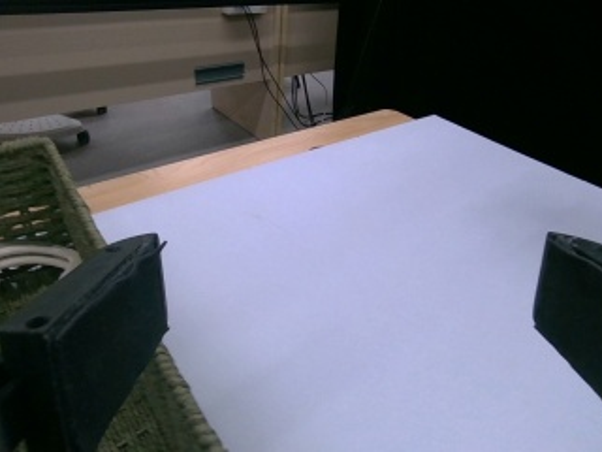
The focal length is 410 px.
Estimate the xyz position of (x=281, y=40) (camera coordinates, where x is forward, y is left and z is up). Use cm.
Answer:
(166.1, 7.9, 75.6)

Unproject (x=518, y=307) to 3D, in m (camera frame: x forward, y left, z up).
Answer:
(0.367, -0.198, -0.075)

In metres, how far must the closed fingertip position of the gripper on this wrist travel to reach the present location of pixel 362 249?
0.309

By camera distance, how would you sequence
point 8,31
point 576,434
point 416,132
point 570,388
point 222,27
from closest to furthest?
point 576,434 → point 570,388 → point 416,132 → point 8,31 → point 222,27

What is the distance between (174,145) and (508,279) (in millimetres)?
1693

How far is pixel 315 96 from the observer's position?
2.076m

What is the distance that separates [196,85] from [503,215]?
134.3 cm

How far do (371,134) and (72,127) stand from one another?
152.1 cm

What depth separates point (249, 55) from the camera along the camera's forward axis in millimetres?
1620

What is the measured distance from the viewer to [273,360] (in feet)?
1.003

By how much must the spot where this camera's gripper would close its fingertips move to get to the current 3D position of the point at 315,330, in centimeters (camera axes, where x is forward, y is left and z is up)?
(21.8, 0.0, -7.7)

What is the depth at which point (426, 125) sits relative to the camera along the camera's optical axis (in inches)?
27.48

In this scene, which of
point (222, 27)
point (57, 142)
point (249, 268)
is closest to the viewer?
point (249, 268)

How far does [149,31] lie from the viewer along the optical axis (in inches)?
53.07

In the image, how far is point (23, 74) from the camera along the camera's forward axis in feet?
3.937

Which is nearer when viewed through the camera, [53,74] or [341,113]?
[53,74]

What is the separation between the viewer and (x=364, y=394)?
289 mm

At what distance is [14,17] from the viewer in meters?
1.124

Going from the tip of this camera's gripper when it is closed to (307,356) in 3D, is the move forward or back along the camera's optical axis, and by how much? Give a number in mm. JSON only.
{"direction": "forward", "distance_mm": 197}

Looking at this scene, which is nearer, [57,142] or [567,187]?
[567,187]

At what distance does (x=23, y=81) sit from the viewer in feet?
3.972

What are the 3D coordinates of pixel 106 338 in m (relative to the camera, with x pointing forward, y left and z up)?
(0.071, 0.034, -0.019)

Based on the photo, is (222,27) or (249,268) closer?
(249,268)

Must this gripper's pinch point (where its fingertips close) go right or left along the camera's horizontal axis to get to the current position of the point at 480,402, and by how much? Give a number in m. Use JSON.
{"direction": "right", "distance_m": 0.118}

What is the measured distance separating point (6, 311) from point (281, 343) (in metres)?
0.211

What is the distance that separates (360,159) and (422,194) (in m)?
0.110

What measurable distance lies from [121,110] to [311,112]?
0.981 meters
